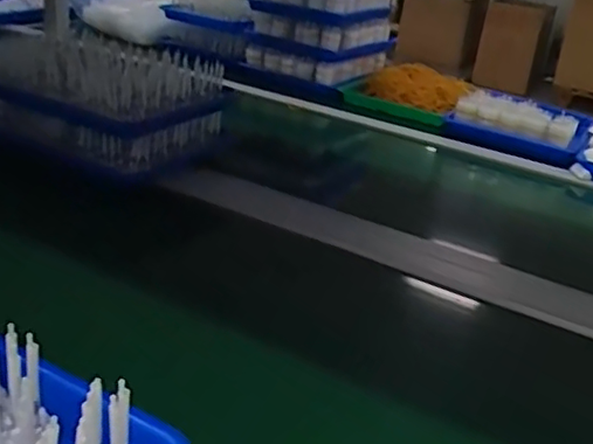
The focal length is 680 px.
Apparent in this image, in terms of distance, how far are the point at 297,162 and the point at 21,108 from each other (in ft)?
2.252

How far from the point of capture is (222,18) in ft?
5.121

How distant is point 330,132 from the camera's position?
1.496m

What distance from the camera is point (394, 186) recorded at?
179.9 centimetres

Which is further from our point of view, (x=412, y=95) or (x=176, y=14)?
(x=176, y=14)

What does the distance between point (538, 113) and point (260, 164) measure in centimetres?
61.9

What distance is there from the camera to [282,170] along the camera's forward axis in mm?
1555

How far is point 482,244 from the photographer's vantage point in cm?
224.9

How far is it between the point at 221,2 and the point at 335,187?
1.673 ft

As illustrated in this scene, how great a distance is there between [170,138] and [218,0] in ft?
2.644

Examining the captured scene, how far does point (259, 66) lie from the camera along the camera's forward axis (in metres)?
1.477

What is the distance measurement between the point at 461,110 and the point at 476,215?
3.332 feet

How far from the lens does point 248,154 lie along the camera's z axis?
1531 millimetres

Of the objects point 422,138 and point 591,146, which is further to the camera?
point 422,138

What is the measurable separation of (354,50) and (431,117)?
9.78 inches

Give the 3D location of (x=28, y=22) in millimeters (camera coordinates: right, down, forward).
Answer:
(-684, -510, 1745)

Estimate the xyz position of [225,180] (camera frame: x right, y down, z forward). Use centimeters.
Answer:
(-9.8, -5.7, 93.3)

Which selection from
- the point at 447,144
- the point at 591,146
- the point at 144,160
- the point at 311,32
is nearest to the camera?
the point at 144,160

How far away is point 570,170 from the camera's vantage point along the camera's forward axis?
3.732ft

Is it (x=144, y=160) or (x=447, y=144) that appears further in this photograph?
(x=447, y=144)

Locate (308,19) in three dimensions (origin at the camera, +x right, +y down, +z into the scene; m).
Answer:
(0.025, -0.432, 1.442)

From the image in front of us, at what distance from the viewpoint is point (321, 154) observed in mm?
1494

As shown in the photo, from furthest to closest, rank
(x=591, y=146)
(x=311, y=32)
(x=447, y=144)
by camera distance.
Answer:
(x=311, y=32) → (x=447, y=144) → (x=591, y=146)
